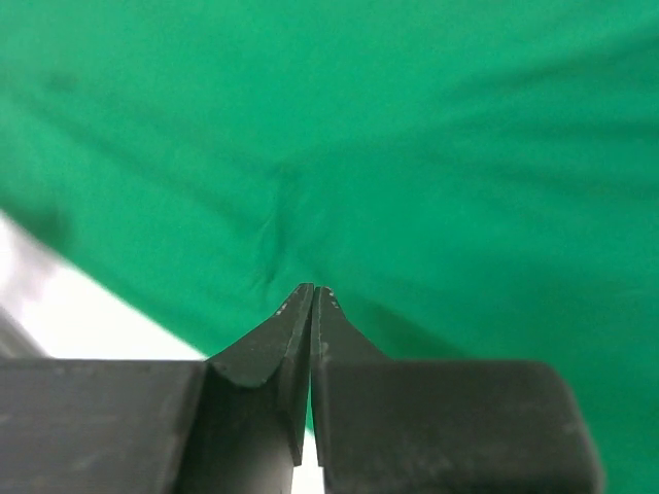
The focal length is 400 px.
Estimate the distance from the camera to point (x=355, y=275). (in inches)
About 7.8 inches
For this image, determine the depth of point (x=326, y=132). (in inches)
About 7.6 inches
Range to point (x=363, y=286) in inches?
About 7.7 inches
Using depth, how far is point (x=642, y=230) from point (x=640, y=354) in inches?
About 1.8 inches
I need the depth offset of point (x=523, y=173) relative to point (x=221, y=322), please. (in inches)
About -3.7 inches
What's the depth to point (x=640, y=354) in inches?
About 5.6 inches
